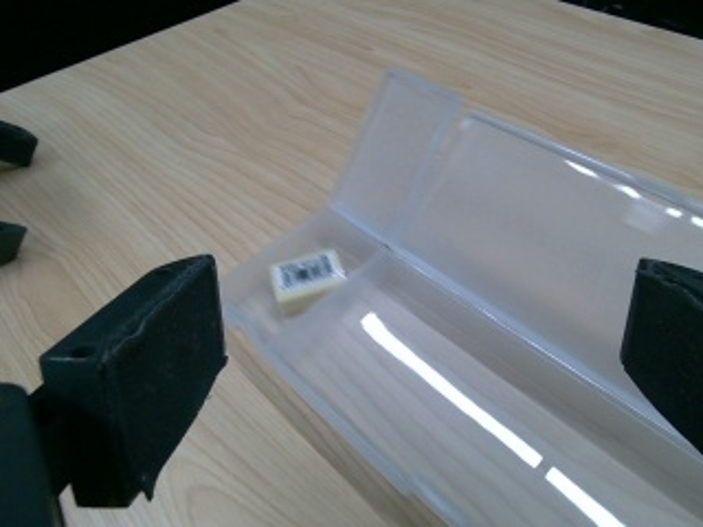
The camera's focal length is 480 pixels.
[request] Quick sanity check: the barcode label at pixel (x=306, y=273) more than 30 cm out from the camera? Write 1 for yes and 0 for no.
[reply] 0
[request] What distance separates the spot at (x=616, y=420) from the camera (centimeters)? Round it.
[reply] 18 cm.
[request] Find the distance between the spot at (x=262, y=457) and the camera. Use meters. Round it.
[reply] 0.18 m.
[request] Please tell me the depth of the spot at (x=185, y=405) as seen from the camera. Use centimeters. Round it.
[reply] 8 cm.
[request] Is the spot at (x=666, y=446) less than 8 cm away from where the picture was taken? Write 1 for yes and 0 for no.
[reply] 0
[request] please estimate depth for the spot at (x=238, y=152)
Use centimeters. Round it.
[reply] 31 cm.
